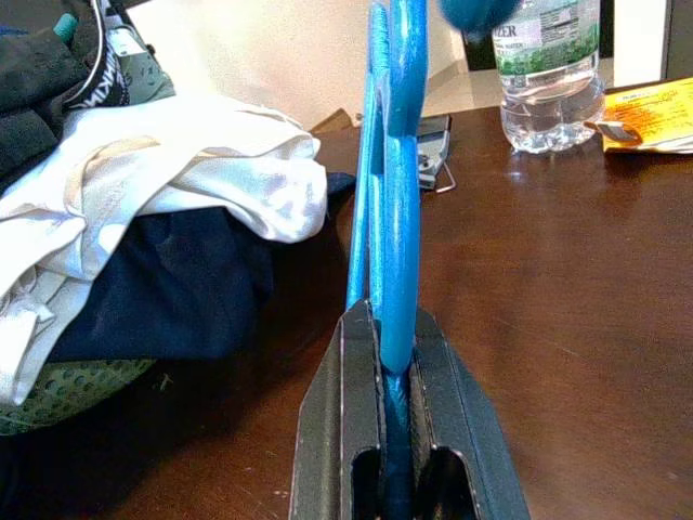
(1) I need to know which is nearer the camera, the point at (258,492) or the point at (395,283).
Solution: The point at (395,283), by the look of it.
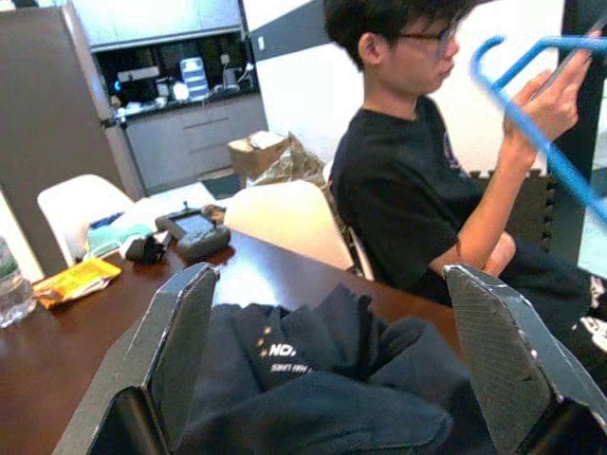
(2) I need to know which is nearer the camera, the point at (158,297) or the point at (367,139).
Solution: The point at (158,297), by the look of it.
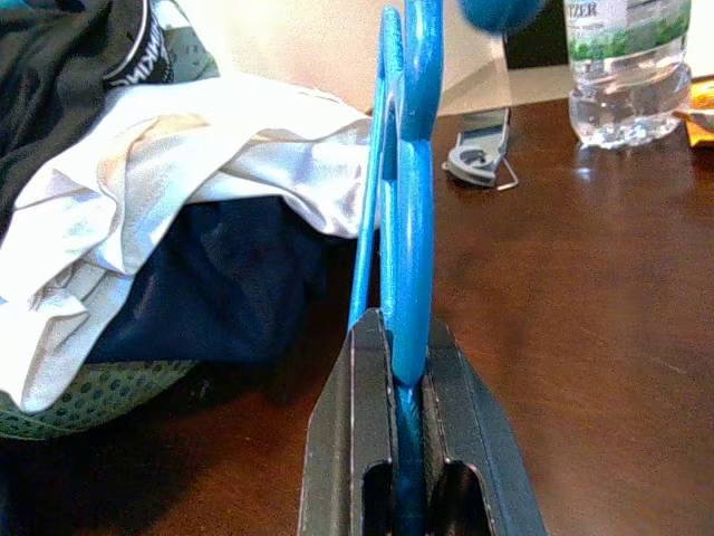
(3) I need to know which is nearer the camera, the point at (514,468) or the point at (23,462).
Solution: The point at (514,468), by the look of it.
